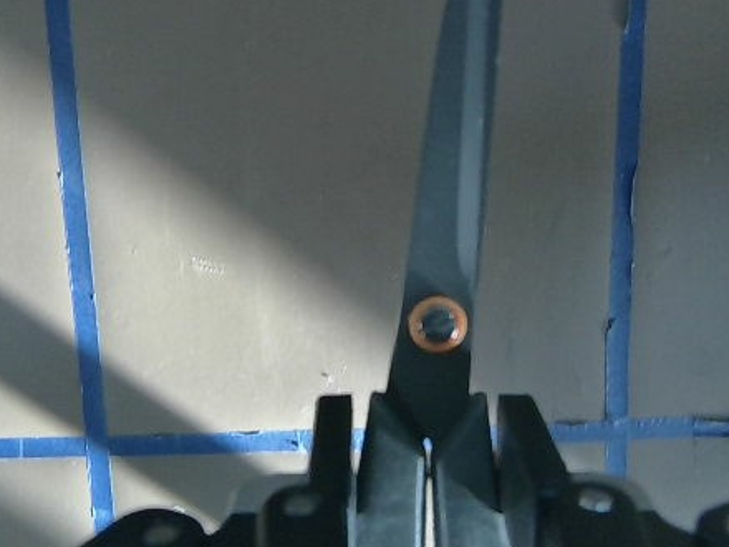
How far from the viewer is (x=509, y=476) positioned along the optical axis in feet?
0.459

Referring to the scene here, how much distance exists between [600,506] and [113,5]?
28.1 cm

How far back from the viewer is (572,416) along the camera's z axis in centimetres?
35.2

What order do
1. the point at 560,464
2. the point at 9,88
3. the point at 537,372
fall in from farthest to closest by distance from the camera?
the point at 537,372 > the point at 9,88 > the point at 560,464

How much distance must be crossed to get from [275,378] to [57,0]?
0.182m

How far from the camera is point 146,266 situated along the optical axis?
33.5 centimetres

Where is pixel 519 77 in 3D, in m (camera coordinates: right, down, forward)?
(0.065, -0.082, 0.320)

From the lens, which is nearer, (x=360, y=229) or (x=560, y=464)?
(x=560, y=464)

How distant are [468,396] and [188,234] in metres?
0.218

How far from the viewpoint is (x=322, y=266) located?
336mm

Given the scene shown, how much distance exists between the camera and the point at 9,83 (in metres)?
0.318

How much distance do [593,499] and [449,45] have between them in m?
0.078

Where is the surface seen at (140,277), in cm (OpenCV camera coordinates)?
(-9.7, 0.2, 33.6)

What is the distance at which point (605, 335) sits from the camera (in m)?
0.345

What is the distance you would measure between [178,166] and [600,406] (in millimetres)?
215

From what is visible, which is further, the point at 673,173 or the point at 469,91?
the point at 673,173

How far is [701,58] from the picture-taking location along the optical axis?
32.0cm

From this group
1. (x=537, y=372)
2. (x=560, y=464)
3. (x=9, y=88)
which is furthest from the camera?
(x=537, y=372)

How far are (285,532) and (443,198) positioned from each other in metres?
0.063

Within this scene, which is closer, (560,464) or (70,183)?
(560,464)

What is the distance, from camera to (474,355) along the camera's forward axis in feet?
1.132

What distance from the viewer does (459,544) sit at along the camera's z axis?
0.453ft

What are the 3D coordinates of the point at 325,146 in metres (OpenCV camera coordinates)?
(-0.016, -0.053, 0.325)
